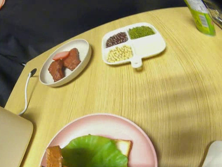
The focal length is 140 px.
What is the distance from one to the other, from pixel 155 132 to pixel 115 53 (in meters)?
0.220

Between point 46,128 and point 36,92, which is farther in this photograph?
point 36,92

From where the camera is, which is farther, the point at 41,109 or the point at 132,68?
the point at 41,109

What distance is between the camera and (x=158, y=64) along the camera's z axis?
11.01 inches

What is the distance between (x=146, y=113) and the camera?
0.739 feet

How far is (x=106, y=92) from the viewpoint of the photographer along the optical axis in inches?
11.49

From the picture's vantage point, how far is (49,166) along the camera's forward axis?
0.310 feet

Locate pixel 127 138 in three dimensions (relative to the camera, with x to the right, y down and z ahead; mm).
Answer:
(29, 88, 194)

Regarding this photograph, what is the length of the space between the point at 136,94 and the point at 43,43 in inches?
30.83

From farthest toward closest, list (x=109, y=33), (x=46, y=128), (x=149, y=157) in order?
(x=109, y=33), (x=46, y=128), (x=149, y=157)

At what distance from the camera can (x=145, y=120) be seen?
0.216 m

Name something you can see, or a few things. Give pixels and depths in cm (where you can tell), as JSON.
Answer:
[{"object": "bread slice", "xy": [53, 166], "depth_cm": 9.6}, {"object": "wooden table", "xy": [183, 92]}, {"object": "pink plate", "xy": [144, 153], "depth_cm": 16.7}]

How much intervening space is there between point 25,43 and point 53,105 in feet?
2.441

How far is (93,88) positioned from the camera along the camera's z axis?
1.046ft

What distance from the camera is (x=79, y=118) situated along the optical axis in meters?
0.230

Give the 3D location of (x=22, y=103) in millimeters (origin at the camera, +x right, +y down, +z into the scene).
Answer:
(-315, 76, 432)

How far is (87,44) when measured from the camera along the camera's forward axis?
430 mm

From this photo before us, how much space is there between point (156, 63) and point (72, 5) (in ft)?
1.623
